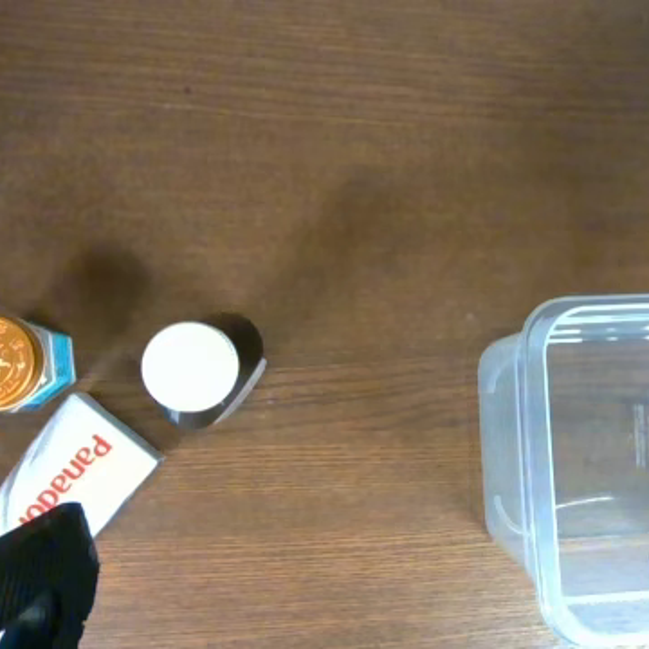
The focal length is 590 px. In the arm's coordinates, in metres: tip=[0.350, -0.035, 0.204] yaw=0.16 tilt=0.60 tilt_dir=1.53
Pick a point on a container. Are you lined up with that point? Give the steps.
Container: pixel (6, 363)
Spot straight below the gripper: (323, 443)
Error right in the picture ≈ -0.133 m
Error up in the picture ≈ 0.036 m
Picture right, in the arm's axes = (cos(yaw), sin(yaw)) = (cos(0.16), sin(0.16)) = (0.987, 0.159)
Picture up, in the arm's axes = (-sin(yaw), cos(yaw)) = (-0.159, 0.987)
Move = error right · picture right + error up · picture up = -0.133 · (0.987, 0.159) + 0.036 · (-0.159, 0.987) = (-0.137, 0.014) m
New position = tip + move = (0.350, -0.035) + (-0.137, 0.014) = (0.213, -0.021) m
Distance to move = √((-0.137)² + 0.014²) = 0.138 m
Lined up (within 0.02 m)? 0.138 ≥ 0.02, so no
